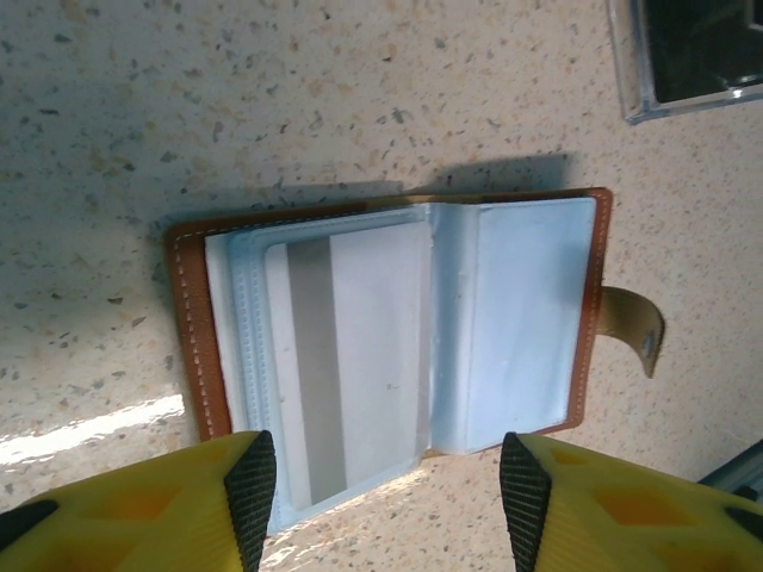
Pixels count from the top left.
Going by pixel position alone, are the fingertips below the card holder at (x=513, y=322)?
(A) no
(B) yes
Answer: B
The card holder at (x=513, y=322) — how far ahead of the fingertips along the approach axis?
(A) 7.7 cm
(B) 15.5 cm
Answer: A
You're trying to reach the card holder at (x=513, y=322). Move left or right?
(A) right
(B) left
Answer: A
